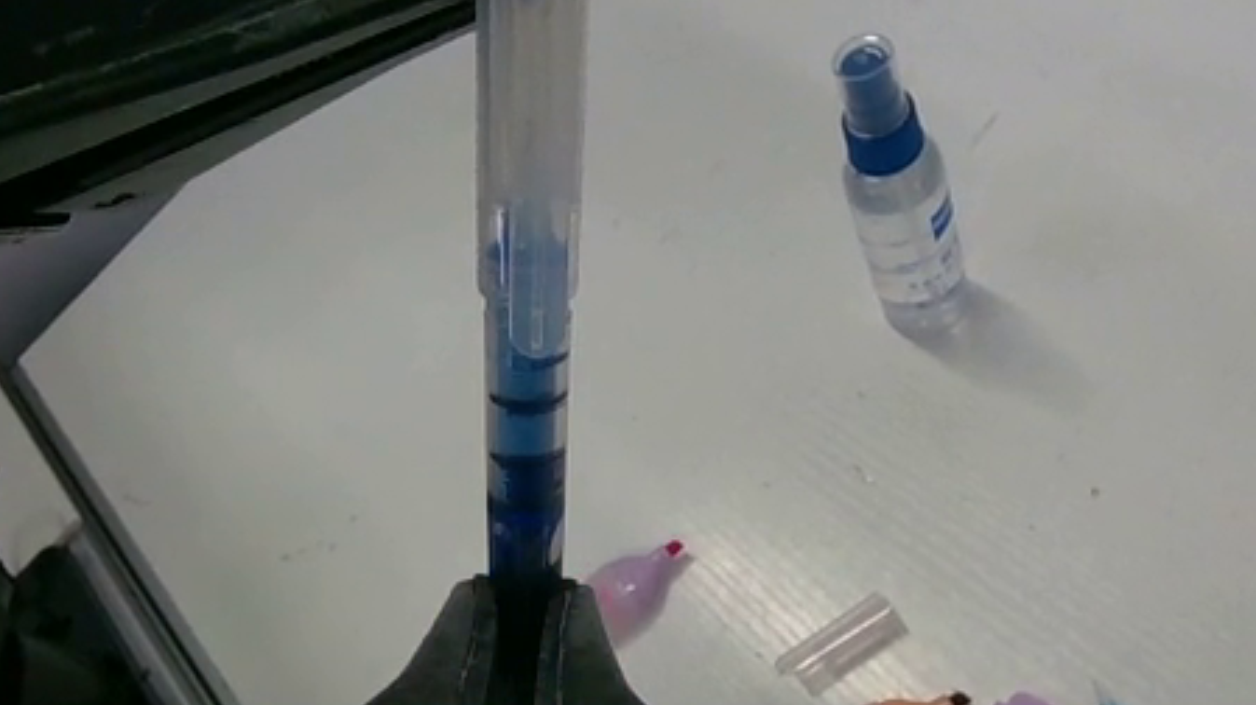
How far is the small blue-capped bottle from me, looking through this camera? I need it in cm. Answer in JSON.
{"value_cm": 34.0}
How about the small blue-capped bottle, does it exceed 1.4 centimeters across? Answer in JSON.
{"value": true}
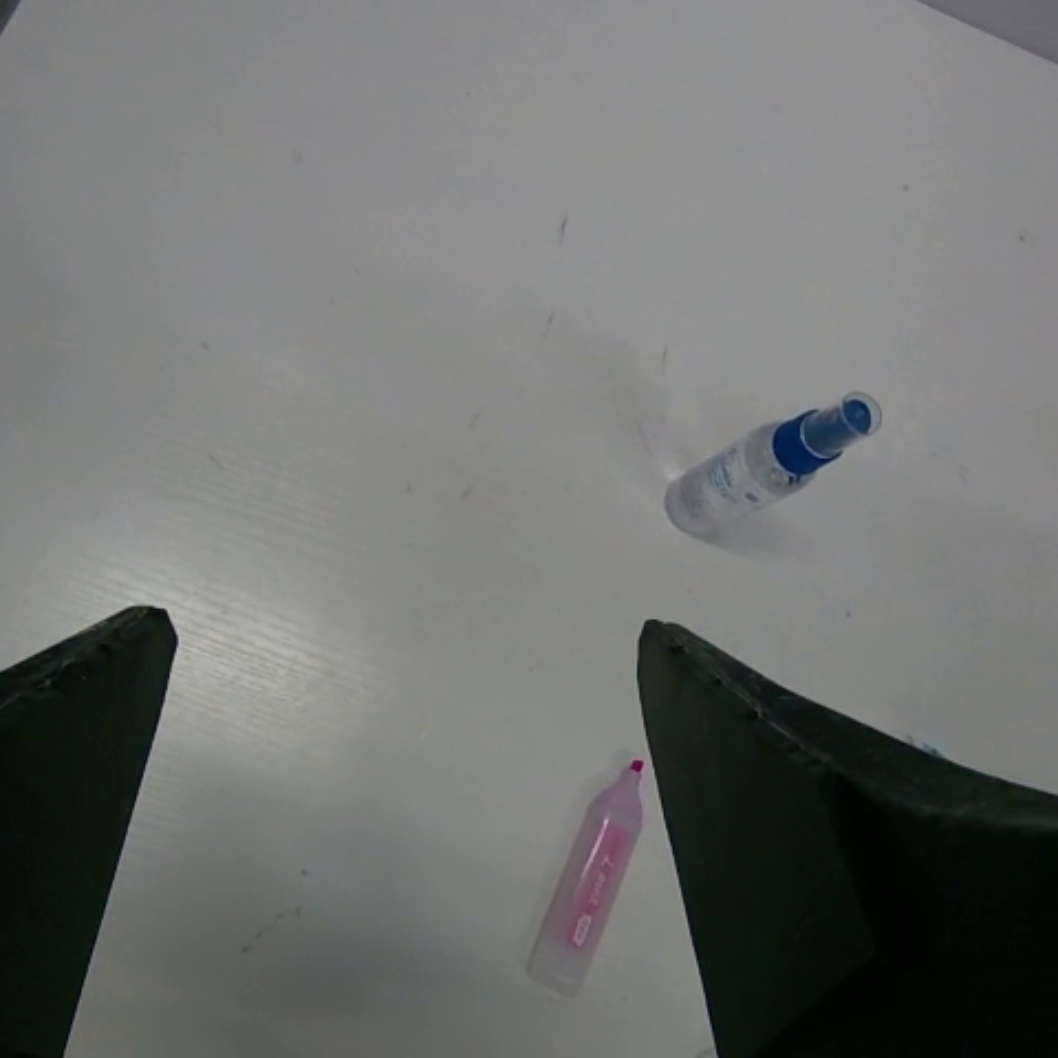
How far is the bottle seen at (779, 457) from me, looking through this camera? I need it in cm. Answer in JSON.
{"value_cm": 34.4}
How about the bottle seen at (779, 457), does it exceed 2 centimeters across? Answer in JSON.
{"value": true}
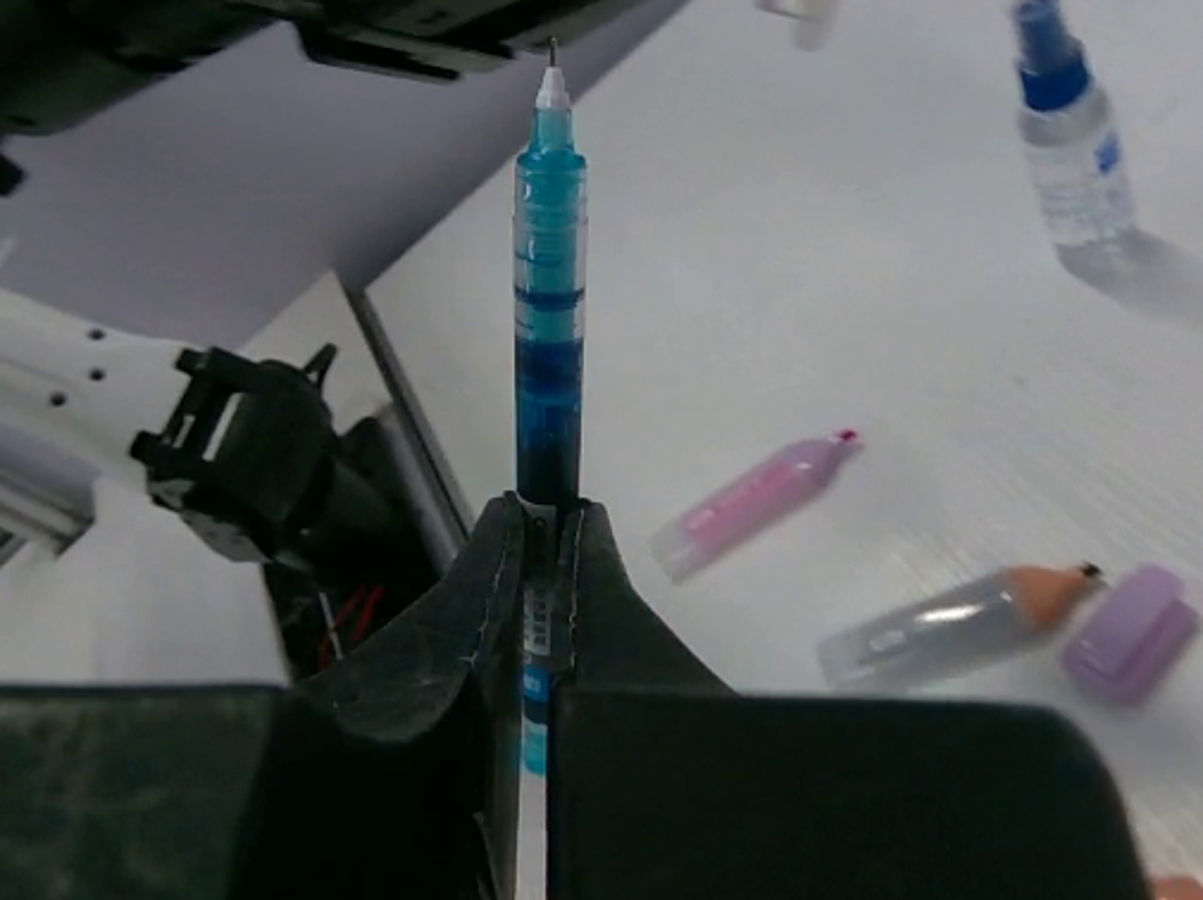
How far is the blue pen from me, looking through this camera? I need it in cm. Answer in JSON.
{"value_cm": 11.9}
